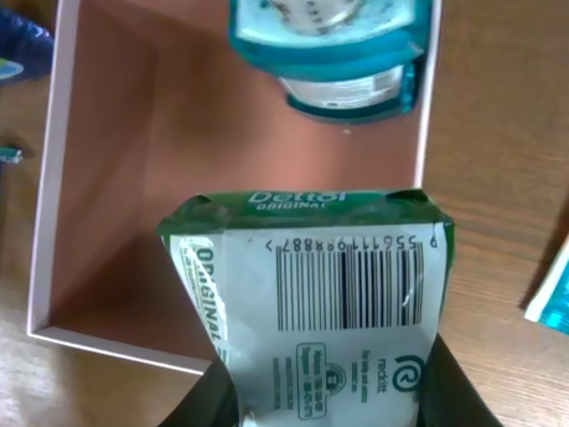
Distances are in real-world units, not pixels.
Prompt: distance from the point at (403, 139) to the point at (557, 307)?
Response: Roughly 13.9 centimetres.

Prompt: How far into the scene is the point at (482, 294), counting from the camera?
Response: Depth: 25.0 centimetres.

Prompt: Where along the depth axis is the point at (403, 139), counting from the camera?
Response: It's 26.0 centimetres away.

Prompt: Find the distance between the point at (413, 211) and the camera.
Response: About 7.1 centimetres from the camera.

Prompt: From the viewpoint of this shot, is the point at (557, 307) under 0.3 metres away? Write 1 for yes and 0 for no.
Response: 1

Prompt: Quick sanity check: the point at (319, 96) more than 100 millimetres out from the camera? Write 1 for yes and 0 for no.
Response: 1

